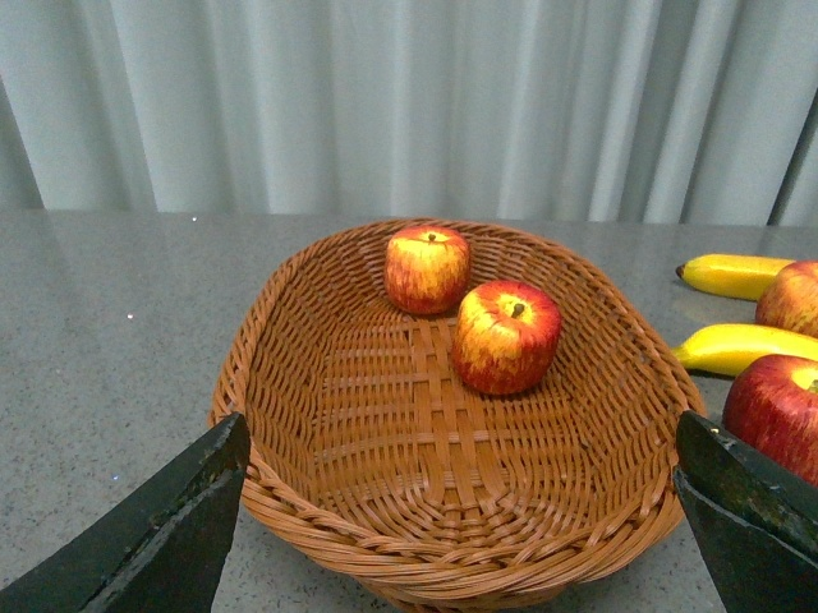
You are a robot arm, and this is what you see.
you're the gripper. is the apple basket at (x=422, y=562) less than 63 millimeters from your fingertips? nope
